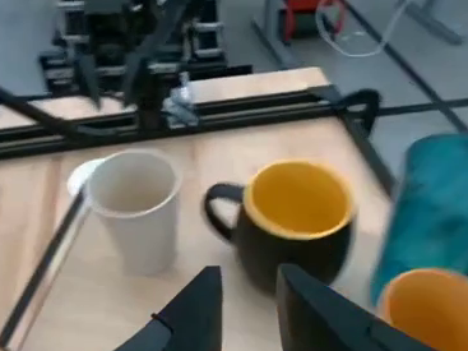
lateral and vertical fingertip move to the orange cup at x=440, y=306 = Right: 148 mm / down: 106 mm
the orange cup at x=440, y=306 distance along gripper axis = 145 mm
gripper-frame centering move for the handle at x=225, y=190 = Right: 3 mm / down: 55 mm
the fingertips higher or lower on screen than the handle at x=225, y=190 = Lower
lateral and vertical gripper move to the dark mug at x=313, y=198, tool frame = Right: 78 mm / down: 59 mm
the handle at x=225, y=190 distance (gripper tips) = 255 mm
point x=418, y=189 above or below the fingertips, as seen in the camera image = Above
